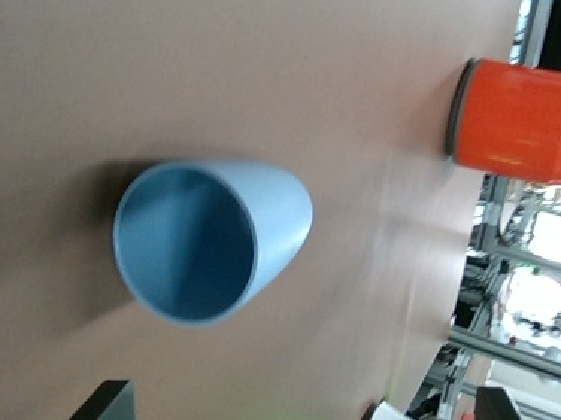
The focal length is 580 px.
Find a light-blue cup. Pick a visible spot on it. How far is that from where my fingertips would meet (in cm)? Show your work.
Where the fingertips would meet: pixel (305, 418), depth ≈ 16.4 cm
Light-blue cup: pixel (206, 231), depth ≈ 31.3 cm
Forward = object depth - fingertip depth = 31.3 - 16.4 = 14.9 cm
Right of the fingertips ≈ -6.3 cm
Down from the fingertips ≈ -4.5 cm
Distance = √(forward² + right² + down²) = √(14.9² + (-6.3)² + (-4.5)²) = 16.8 cm
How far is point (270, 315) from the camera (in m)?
0.47
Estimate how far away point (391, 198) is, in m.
0.71
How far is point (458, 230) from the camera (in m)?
1.25
